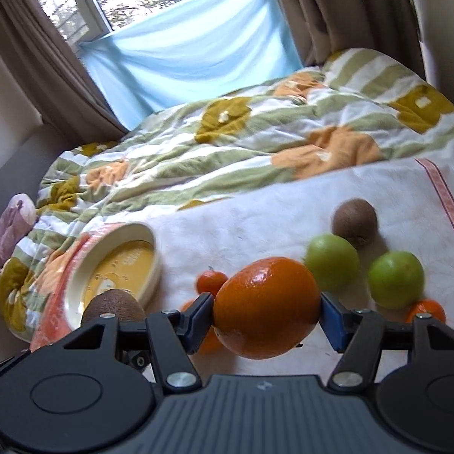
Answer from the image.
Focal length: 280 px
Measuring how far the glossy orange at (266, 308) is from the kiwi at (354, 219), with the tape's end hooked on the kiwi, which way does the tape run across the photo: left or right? Left
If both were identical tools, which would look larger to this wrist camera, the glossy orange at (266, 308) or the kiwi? The glossy orange
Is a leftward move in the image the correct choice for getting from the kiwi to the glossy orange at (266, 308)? Yes
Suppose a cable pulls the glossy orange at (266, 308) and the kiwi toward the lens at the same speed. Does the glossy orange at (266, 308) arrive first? Yes
